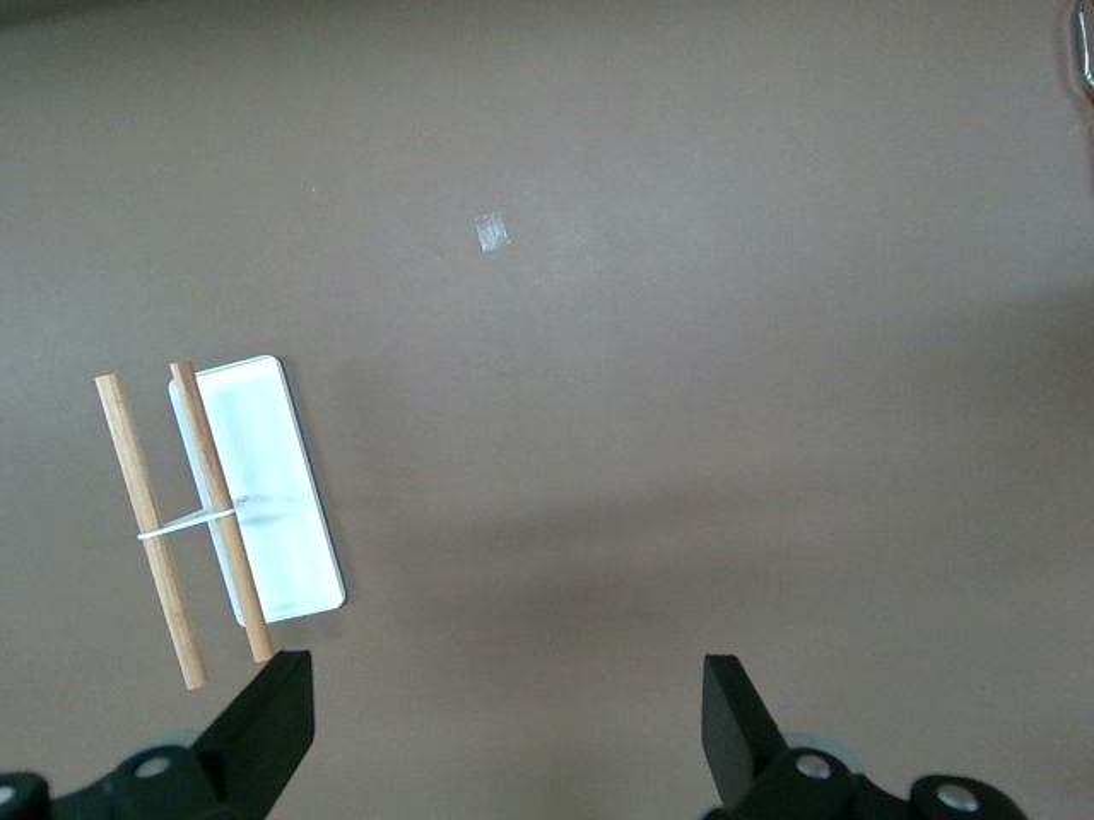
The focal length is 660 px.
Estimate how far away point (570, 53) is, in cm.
55.7
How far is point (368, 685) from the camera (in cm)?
62.3
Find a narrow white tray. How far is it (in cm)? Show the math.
Position in the image: (245, 393)
Opposite edges: (236, 363), (308, 614)
Apparent size = sqrt((308 - 236)^2 + (614 - 363)^2) = 261 px
Physical size ≈ 24.1 cm
Distance from the camera = focal length * physical size / apparent size = 660 * 24.1 / 261 = 60.9 cm
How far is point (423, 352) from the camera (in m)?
0.589
